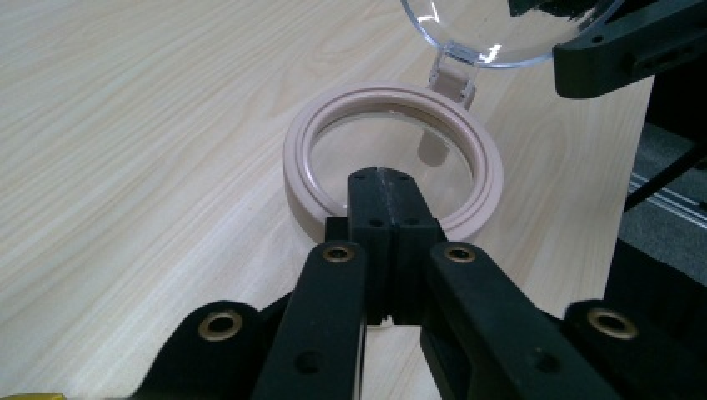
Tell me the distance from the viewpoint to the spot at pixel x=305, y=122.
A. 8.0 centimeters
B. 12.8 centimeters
B. 12.8 centimeters
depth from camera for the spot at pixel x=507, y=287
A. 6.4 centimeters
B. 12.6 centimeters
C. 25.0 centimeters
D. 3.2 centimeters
A. 6.4 centimeters
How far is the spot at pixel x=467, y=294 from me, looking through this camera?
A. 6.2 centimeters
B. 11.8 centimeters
A. 6.2 centimeters
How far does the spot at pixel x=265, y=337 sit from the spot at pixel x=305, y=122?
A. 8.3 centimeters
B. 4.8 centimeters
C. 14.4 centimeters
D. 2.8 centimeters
A. 8.3 centimeters
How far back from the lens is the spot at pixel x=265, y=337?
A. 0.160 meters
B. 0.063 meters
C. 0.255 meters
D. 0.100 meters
B. 0.063 meters
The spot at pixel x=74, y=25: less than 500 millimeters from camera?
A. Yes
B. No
A. Yes
